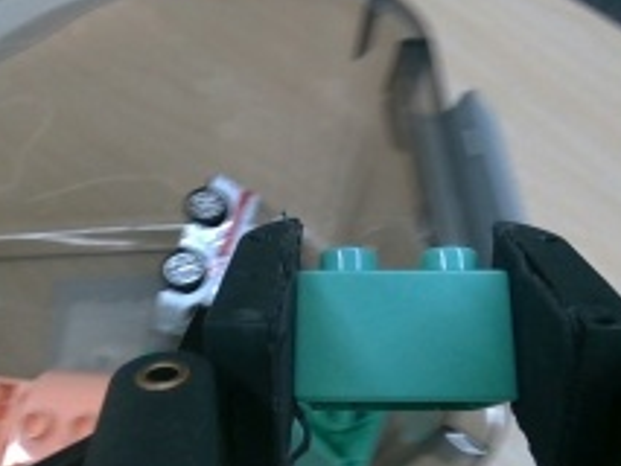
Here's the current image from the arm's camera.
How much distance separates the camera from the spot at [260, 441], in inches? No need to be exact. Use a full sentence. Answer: The spot at [260, 441] sits 3 in from the camera.
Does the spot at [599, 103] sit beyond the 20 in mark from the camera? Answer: no
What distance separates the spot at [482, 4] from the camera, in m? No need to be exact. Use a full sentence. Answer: The z-distance from the camera to the spot at [482, 4] is 0.39 m.
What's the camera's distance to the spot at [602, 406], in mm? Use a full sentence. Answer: The range from the camera to the spot at [602, 406] is 71 mm.
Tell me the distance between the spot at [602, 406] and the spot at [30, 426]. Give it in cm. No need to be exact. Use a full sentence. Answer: The actual distance between the spot at [602, 406] and the spot at [30, 426] is close to 20 cm.
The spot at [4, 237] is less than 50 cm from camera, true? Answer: yes
